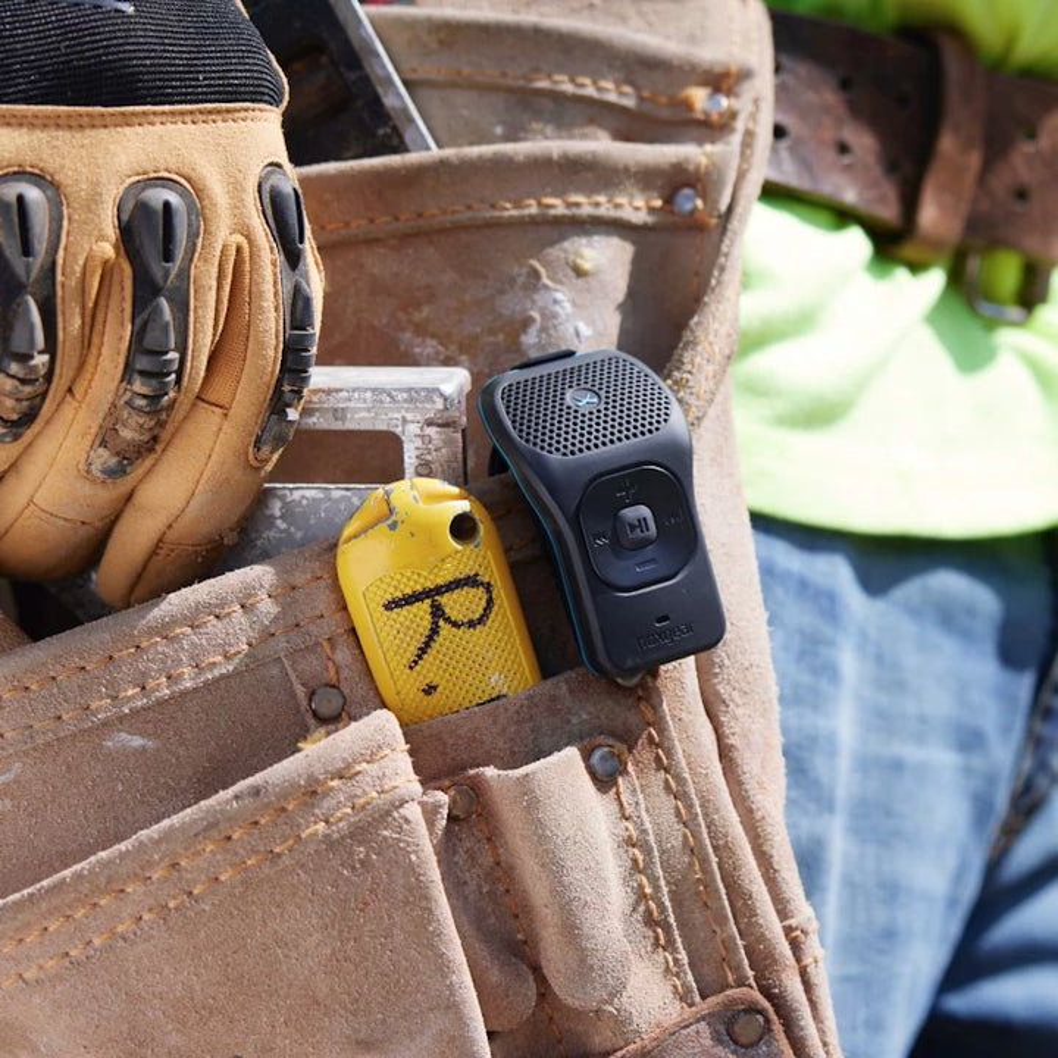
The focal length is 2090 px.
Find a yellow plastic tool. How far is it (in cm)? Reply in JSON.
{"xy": [432, 601], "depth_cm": 60.6}
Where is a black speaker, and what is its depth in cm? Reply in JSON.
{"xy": [610, 503], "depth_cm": 61.7}
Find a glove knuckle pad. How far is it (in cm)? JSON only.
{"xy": [152, 321], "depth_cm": 55.8}
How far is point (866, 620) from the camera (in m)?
0.778
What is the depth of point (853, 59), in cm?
79.5
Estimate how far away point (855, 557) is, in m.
0.776
